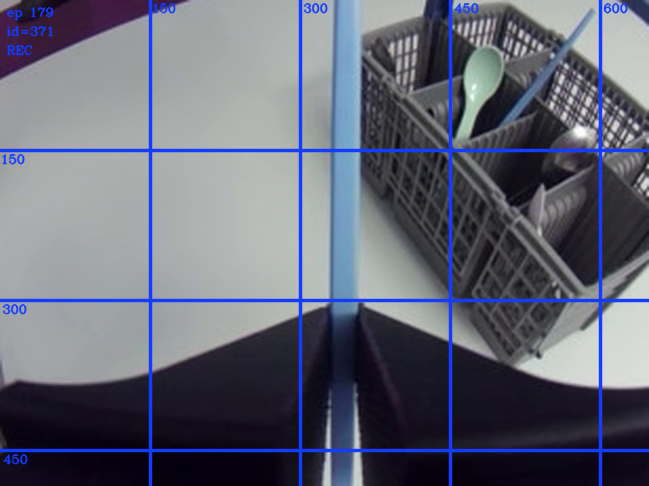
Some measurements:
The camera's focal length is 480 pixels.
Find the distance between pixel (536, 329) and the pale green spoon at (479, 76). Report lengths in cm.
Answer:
16.0cm
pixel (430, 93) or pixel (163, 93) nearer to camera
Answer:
pixel (430, 93)
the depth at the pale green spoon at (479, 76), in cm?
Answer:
28.1cm
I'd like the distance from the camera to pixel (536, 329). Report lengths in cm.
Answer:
23.5cm
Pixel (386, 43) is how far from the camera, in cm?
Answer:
30.6cm
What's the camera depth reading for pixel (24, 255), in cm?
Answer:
34.9cm
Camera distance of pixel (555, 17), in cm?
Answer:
53.1cm
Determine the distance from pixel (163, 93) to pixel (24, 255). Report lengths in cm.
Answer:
21.4cm
